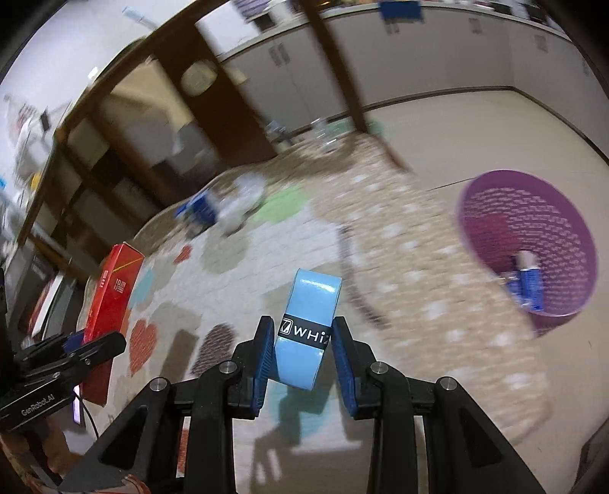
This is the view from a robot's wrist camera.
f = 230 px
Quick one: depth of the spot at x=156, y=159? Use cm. Somewhere near 33.5 cm.
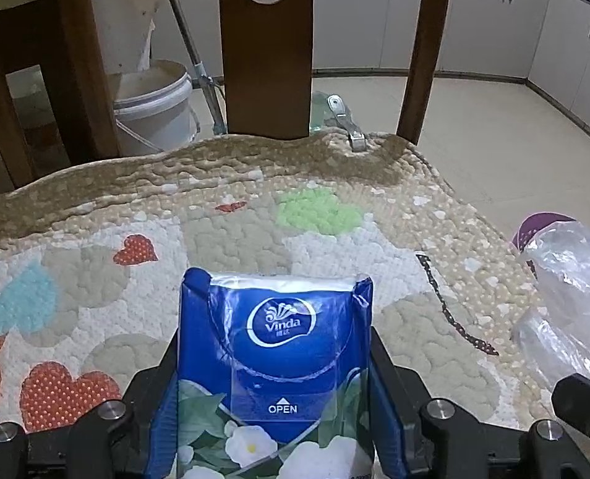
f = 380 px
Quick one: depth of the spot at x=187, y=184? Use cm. Somewhere near 40.0 cm.
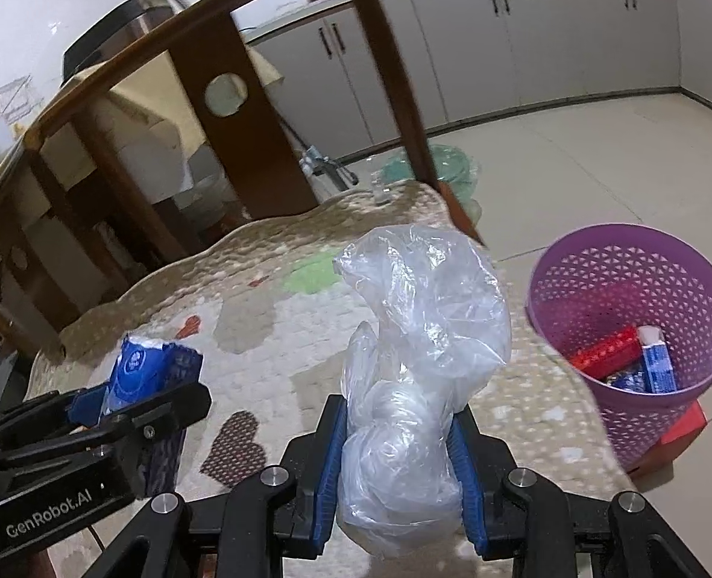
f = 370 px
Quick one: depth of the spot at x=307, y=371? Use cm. Somewhere near 31.7 cm.
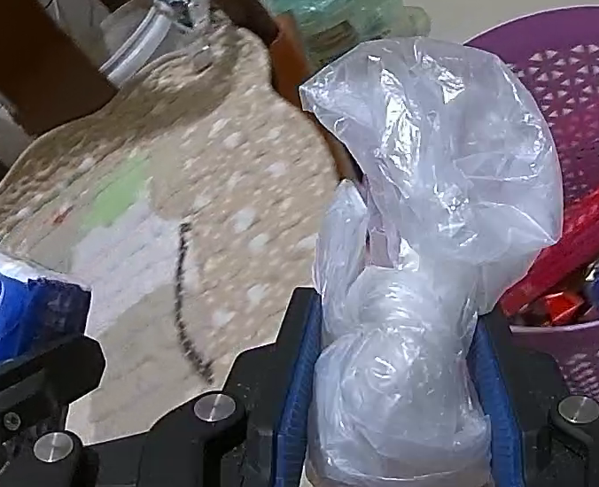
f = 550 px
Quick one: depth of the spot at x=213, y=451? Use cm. Somewhere near 7.7 cm.
